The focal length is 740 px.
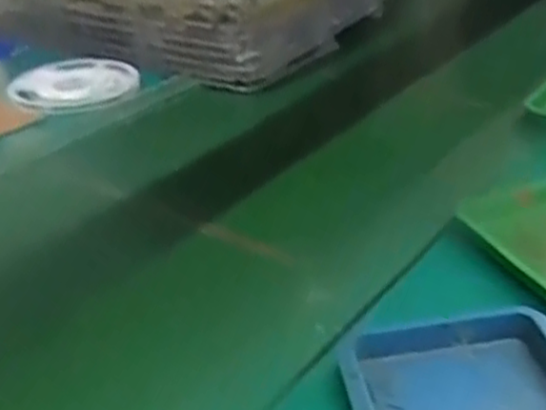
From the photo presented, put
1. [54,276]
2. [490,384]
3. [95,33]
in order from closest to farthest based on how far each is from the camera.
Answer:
1. [490,384]
2. [54,276]
3. [95,33]

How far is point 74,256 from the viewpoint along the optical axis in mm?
740

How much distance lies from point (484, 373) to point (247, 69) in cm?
60.6

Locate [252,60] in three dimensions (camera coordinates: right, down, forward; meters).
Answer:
(-0.028, -0.194, 0.997)

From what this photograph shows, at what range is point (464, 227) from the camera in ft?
2.16

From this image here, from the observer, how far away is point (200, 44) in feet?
3.40

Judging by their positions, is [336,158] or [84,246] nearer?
[84,246]

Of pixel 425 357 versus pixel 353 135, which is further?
pixel 353 135

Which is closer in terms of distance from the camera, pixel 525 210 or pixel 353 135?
pixel 525 210

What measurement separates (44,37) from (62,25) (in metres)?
0.06

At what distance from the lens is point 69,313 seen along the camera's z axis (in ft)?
2.48

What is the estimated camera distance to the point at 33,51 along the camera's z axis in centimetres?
124.8

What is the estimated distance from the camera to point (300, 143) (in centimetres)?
130.5

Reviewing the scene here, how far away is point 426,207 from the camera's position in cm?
84.1

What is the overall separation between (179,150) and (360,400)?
1.975ft

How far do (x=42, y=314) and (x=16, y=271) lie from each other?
0.167 ft

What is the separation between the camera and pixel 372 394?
50.0 centimetres

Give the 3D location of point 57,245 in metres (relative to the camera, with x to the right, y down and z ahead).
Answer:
(-0.214, 0.040, 0.740)

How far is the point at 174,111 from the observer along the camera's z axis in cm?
100.8

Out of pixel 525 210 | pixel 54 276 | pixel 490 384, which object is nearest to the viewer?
pixel 490 384

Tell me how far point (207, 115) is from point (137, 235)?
367 millimetres

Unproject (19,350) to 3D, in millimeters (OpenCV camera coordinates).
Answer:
(-260, 149, 763)

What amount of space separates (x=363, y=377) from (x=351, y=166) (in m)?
0.59
